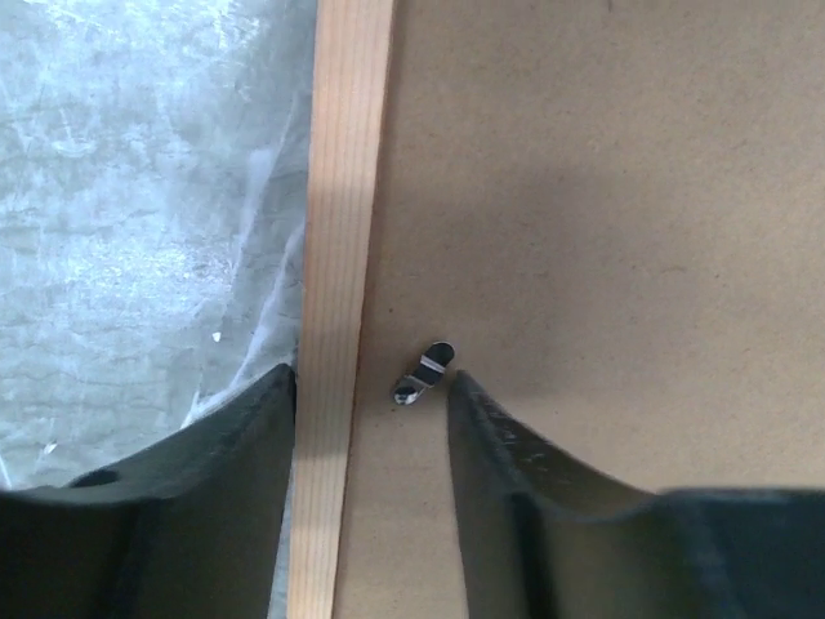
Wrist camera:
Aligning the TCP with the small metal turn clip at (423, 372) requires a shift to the right.
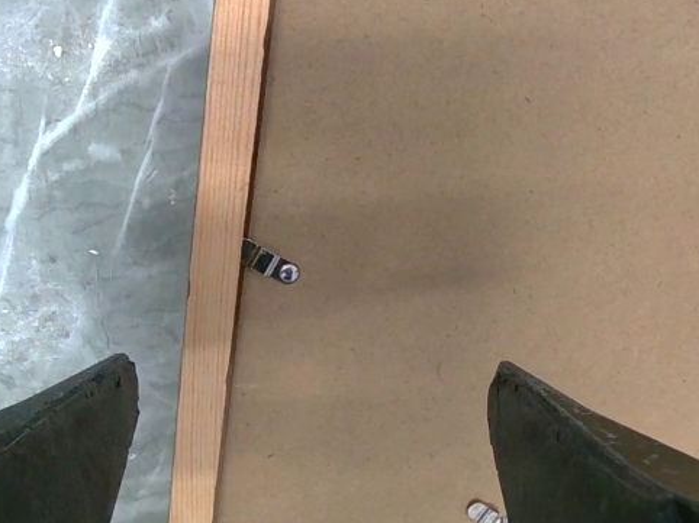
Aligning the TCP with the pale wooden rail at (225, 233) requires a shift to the left.
